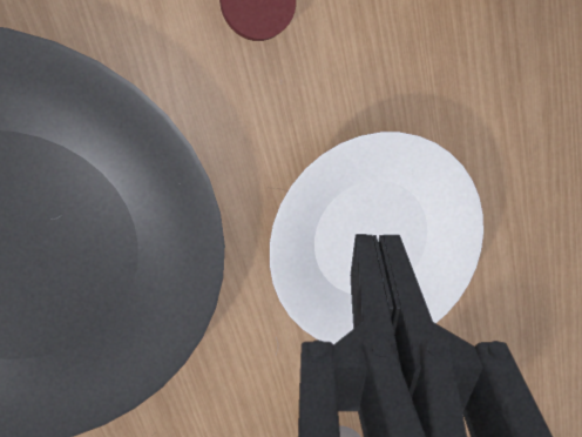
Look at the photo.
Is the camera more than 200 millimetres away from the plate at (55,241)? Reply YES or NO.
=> YES
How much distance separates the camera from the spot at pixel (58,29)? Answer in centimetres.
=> 22.1
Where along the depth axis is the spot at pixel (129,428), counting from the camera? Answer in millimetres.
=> 288
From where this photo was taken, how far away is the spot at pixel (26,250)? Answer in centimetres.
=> 24.3
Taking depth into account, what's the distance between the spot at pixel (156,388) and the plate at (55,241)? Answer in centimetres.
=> 10.3
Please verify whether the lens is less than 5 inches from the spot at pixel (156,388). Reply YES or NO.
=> NO
